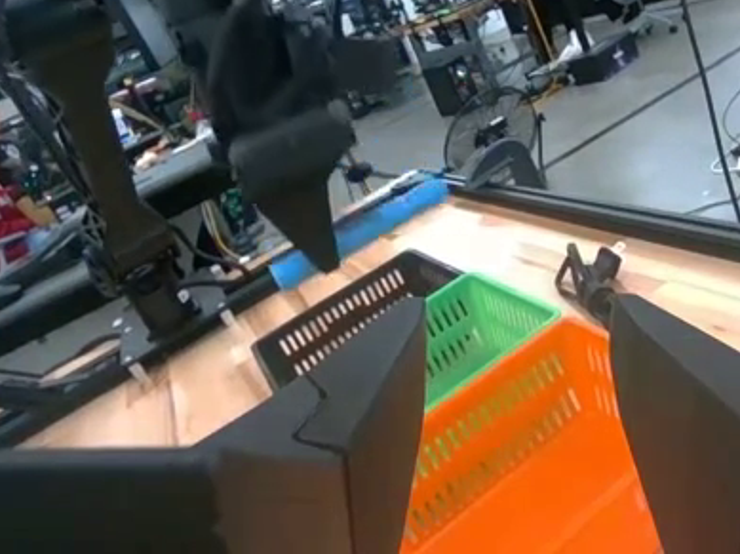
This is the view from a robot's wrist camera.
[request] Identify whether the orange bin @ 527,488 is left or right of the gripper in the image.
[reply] Right!
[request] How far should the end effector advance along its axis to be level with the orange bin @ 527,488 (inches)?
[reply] Approximately 5.9in.
